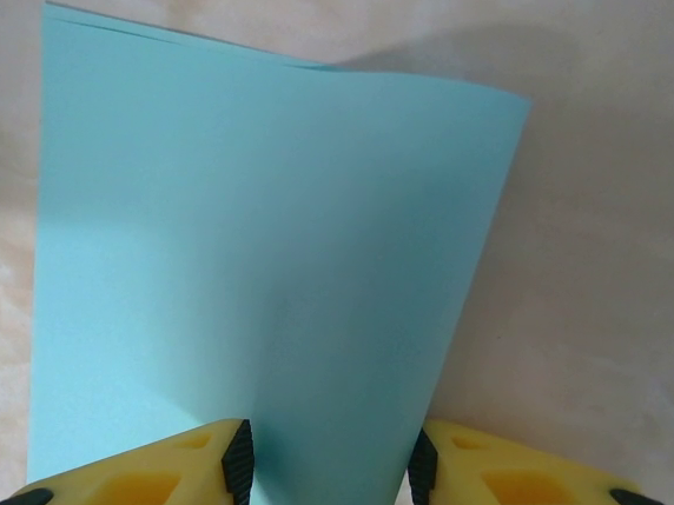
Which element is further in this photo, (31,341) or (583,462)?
(31,341)

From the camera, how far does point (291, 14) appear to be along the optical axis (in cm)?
8.1

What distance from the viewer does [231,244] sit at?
0.308 feet

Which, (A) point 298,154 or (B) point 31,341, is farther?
(B) point 31,341

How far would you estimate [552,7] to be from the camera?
0.072m

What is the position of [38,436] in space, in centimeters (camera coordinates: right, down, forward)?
(-7.8, 4.8, 11.7)

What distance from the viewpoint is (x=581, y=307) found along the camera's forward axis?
0.265 feet

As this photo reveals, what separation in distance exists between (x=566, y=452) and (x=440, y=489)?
0.030 m

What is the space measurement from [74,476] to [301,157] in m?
0.064

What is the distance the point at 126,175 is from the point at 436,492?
85mm

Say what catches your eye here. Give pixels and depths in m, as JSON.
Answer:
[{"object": "paper", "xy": [258, 250], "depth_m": 0.093}]

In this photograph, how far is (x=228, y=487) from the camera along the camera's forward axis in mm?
79

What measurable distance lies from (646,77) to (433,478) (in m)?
0.073

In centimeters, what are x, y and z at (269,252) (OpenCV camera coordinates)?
(-1.4, 0.0, 9.2)

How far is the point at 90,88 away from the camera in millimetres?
93

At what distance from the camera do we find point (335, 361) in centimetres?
9.3

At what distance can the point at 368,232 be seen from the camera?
3.41 inches
